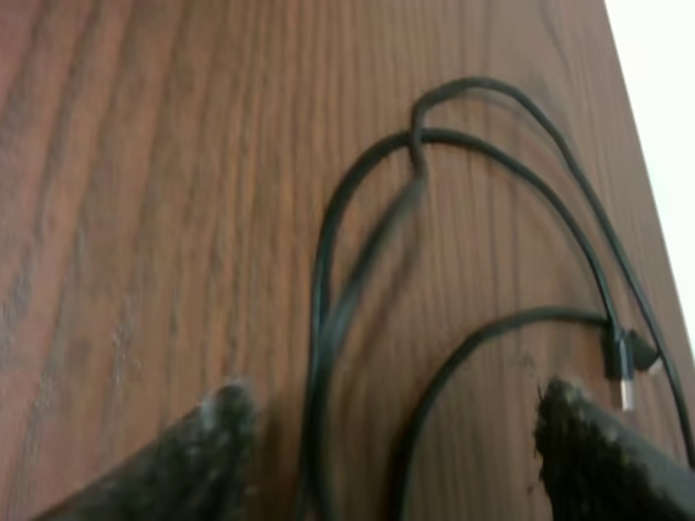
**Please determine how far apart the spot at pixel (477, 311) and the spot at pixel (679, 381) are.
[A] 27.9 cm
[B] 14.2 cm**
B

**For this image, determine the depth of the spot at pixel (477, 311).
[A] 32.7 cm
[B] 17.9 cm
[C] 109.6 cm
[D] 59.9 cm**
B

**Compute the norm of the vector from the spot at pixel (257, 55) to the spot at pixel (455, 212).
[A] 2.0 cm
[B] 4.3 cm
[C] 9.3 cm
[D] 20.1 cm**
C

**Which is further into the scene, the spot at pixel (455, 212) or the spot at pixel (145, 278)?
[A] the spot at pixel (455, 212)
[B] the spot at pixel (145, 278)**
A

**Checking: how far is the spot at pixel (145, 278) from the spot at pixel (290, 34)?
[A] 10.3 cm
[B] 16.0 cm**
A

